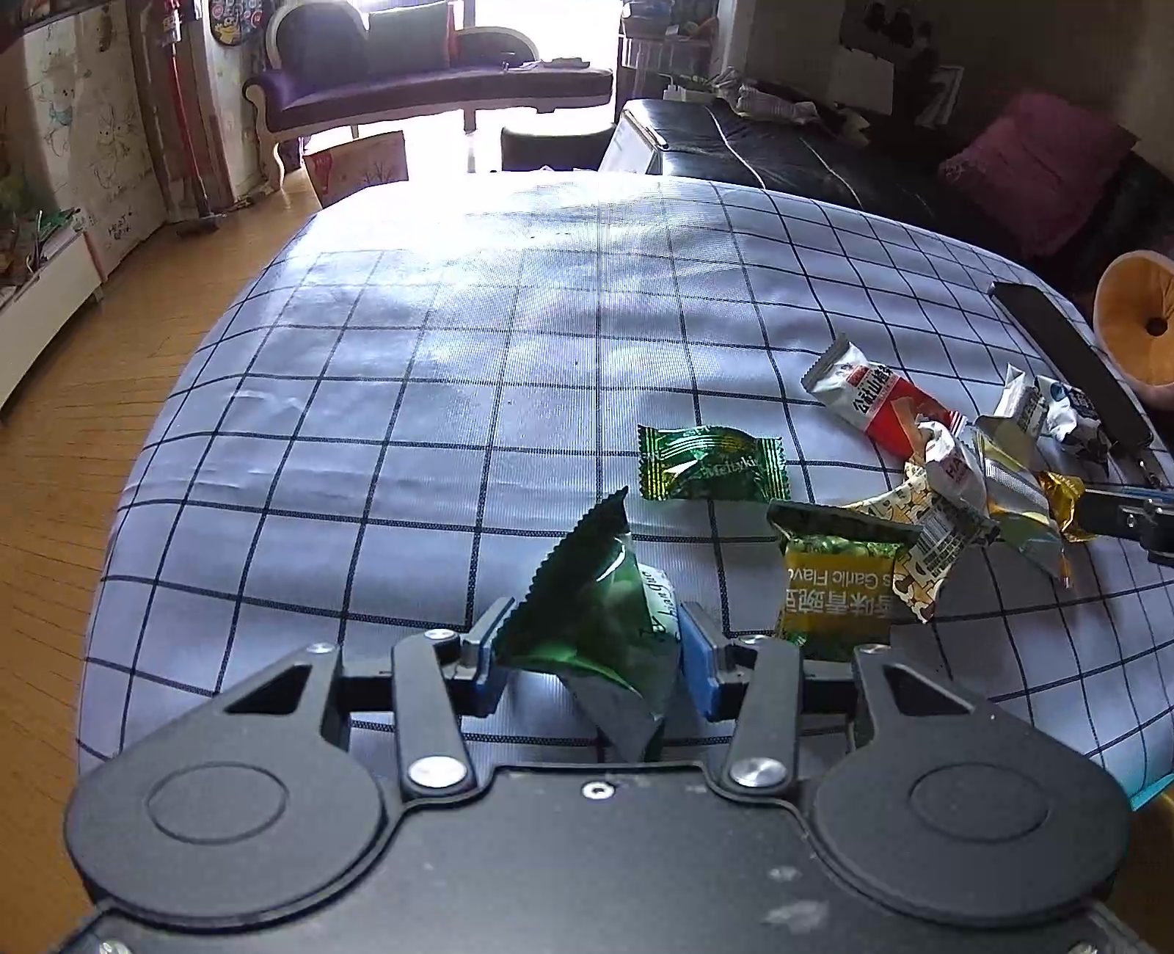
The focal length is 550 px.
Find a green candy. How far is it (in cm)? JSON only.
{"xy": [695, 461], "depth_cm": 18.6}
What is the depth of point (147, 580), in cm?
14.8
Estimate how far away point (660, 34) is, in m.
1.669
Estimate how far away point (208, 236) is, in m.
1.631
